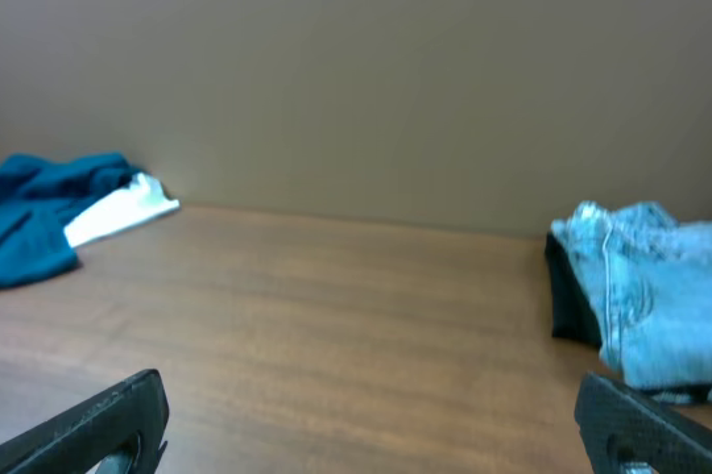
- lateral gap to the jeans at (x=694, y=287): right 10 in
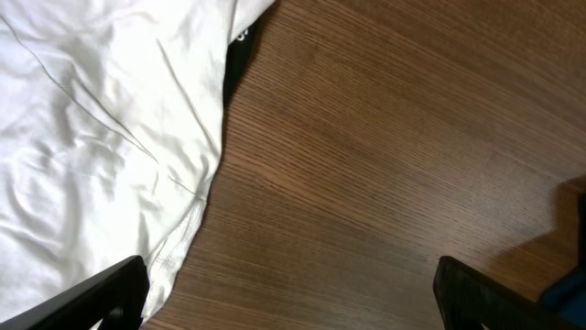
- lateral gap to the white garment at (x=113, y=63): left 4 in
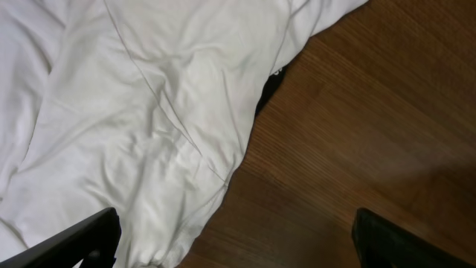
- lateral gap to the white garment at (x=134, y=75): left 3 in
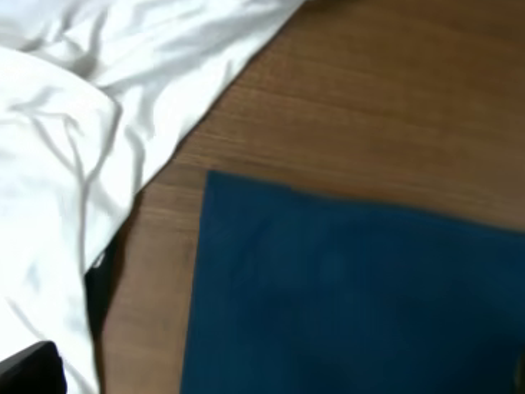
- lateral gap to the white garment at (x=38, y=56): left 5 in
